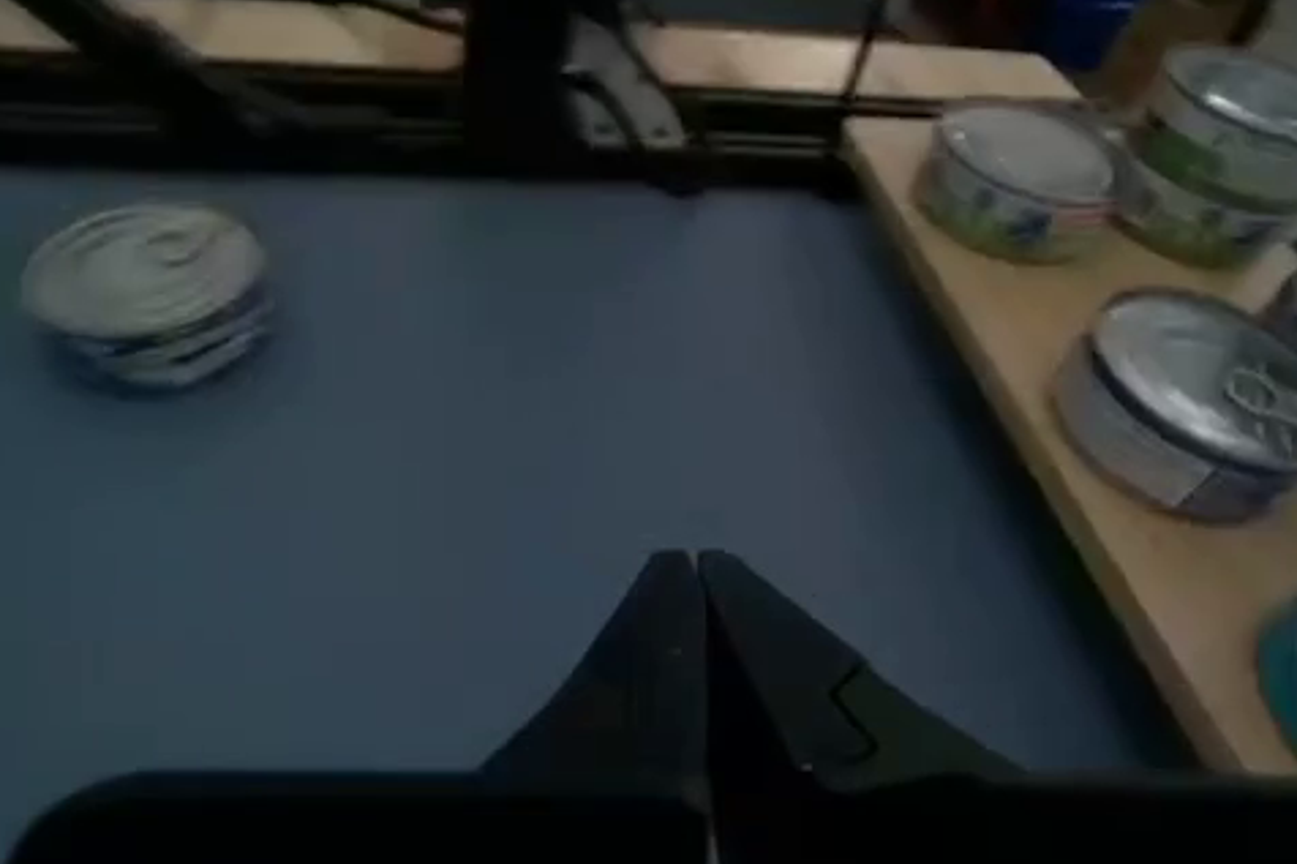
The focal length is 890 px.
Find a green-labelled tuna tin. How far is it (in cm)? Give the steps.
Pixel: (1014, 186)
Opposite edges: (928, 159), (1110, 205)
Apparent size = sqrt((1110 - 928)^2 + (205 - 159)^2) = 188 px
Actual size ≈ 7.6 cm
Depth = focal length * actual size / apparent size = 890 * 7.6 / 188 = 36.0 cm
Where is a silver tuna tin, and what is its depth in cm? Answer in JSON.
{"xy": [1202, 415], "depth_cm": 27.9}
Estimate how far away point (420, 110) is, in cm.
45.4
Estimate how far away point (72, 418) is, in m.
0.311
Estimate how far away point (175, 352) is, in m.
0.312
